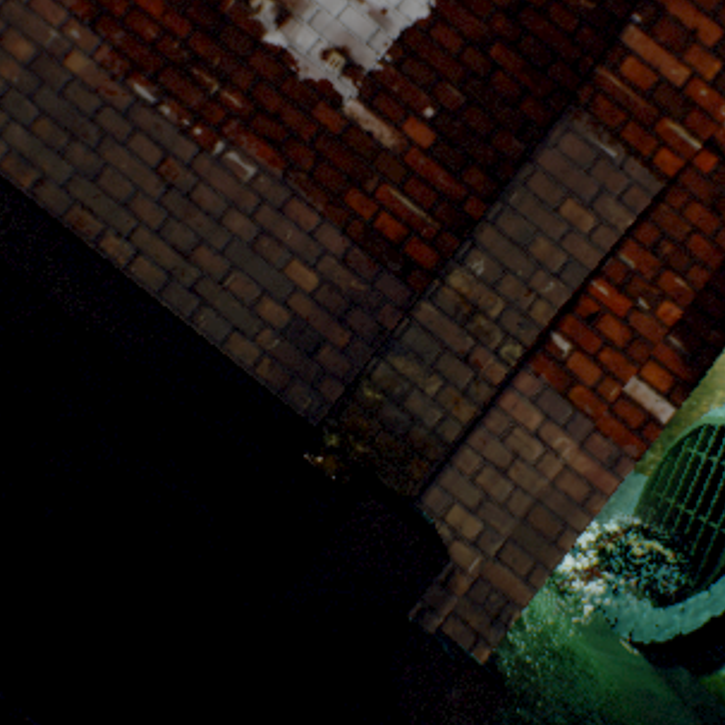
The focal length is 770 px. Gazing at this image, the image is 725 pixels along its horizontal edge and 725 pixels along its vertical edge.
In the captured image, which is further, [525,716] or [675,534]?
[675,534]

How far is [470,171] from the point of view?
9.79ft

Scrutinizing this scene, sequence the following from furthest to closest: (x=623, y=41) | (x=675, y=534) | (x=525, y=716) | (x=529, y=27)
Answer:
(x=675, y=534)
(x=525, y=716)
(x=529, y=27)
(x=623, y=41)

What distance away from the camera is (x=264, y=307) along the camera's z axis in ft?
9.83

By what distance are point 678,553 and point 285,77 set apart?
8333mm

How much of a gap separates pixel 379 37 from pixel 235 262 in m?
1.06

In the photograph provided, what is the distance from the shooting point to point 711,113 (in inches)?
109

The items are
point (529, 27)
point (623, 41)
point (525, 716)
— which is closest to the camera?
point (623, 41)

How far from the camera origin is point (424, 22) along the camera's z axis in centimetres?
294

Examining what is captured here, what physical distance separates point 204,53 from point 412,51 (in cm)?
82

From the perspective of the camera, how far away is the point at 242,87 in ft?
9.66

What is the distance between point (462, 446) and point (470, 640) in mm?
811

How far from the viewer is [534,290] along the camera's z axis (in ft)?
9.27

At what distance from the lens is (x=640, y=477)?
475 inches

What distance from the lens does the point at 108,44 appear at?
2923 millimetres

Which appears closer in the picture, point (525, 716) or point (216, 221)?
point (216, 221)

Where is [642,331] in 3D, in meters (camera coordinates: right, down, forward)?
(1.09, -0.13, 2.94)

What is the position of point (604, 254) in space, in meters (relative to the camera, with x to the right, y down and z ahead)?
(0.91, -0.41, 2.82)

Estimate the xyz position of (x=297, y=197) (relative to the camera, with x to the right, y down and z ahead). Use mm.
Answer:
(-251, -662, 2975)

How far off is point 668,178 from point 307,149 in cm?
139

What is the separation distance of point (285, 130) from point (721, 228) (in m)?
1.75

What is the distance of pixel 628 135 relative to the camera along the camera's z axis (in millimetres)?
2777
